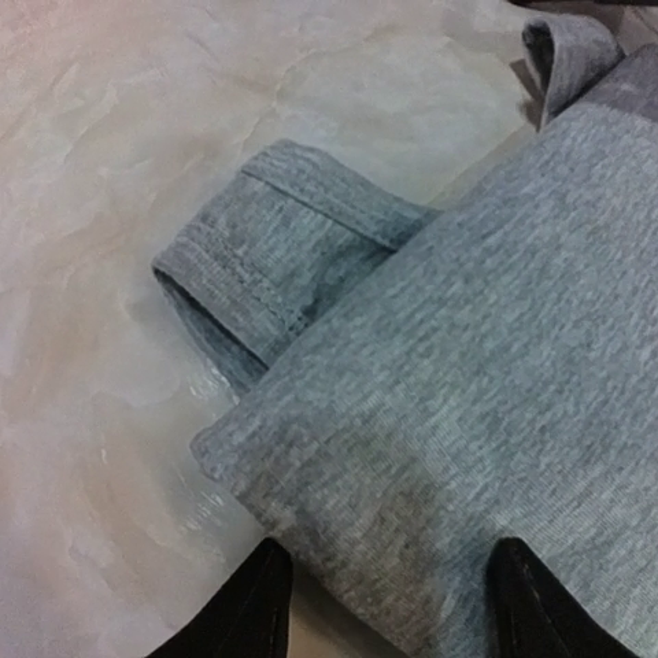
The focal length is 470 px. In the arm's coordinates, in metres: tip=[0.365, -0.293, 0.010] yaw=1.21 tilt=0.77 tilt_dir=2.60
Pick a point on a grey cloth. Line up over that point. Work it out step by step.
Grey cloth: pixel (584, 369)
Going straight down, the gripper lands at: (393, 563)
Gap right in the picture: about 0.045 m
Gap up in the picture: about 0.044 m
Picture right, in the arm's axes = (cos(yaw), sin(yaw)) = (cos(1.21), sin(1.21)) = (0.353, 0.936)
Picture up, in the arm's axes = (-sin(yaw), cos(yaw)) = (-0.936, 0.353)
Move = gap right * picture right + gap up * picture up = 0.045 * (0.353, 0.936) + 0.044 * (-0.936, 0.353) = (-0.025, 0.058) m
Target = tip + move = (0.365, -0.293) + (-0.025, 0.058) = (0.340, -0.235) m
Length of the move = sqrt((-0.025)^2 + 0.058^2) = 0.063 m
Lined up already (within 0.02 m)? 0.063 >= 0.02, so no
